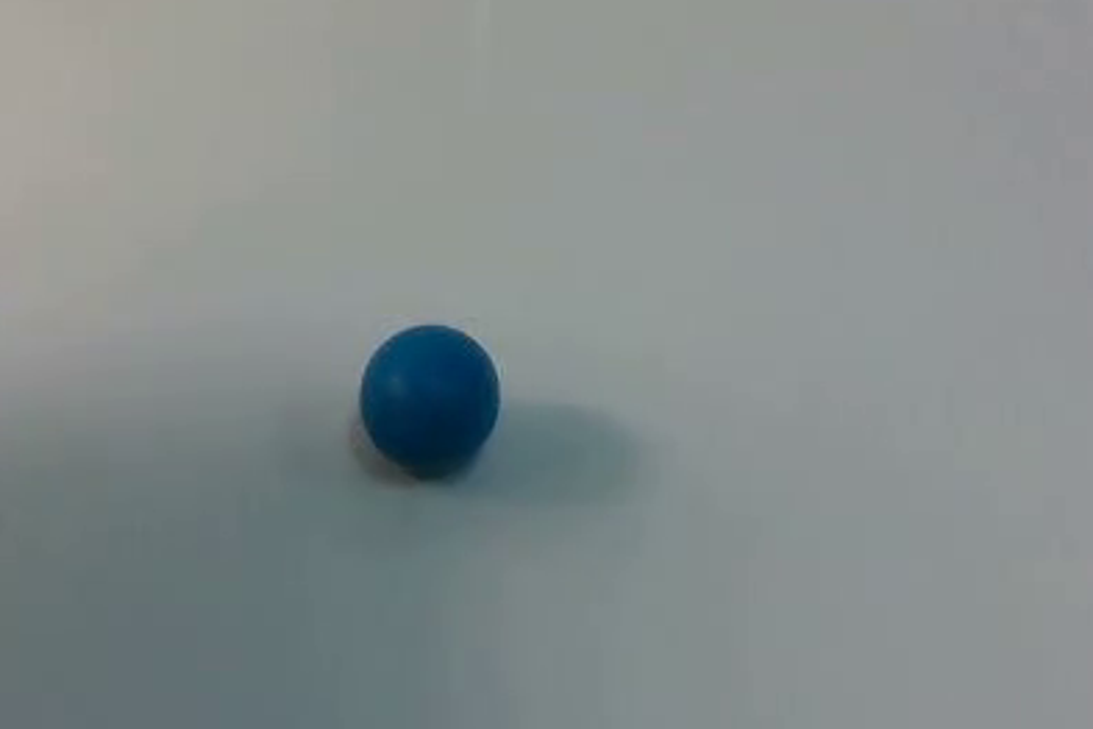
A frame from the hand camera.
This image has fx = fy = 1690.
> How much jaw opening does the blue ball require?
40 millimeters
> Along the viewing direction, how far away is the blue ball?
476 millimeters
